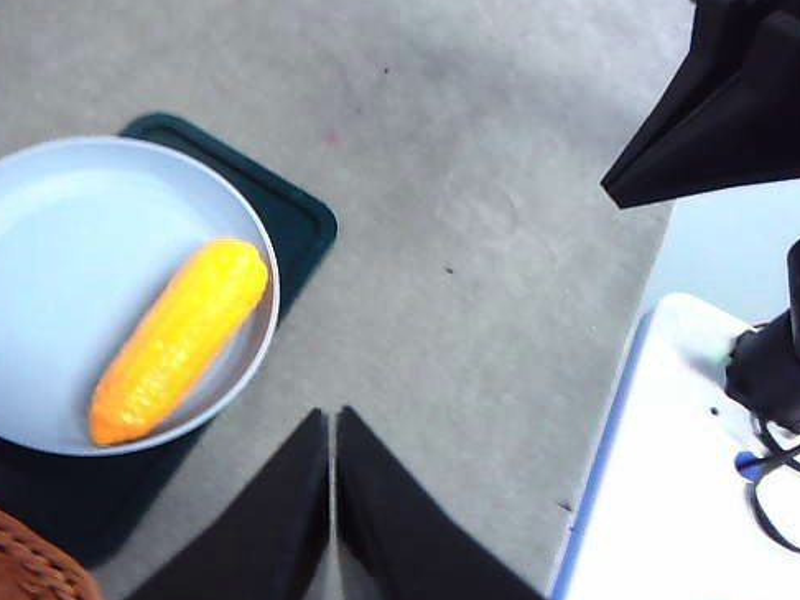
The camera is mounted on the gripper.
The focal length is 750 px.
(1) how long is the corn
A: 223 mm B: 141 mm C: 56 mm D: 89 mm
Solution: B
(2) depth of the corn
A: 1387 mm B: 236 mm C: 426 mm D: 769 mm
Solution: C
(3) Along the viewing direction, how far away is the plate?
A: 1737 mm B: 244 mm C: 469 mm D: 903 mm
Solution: C
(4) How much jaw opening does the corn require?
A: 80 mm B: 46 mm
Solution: B
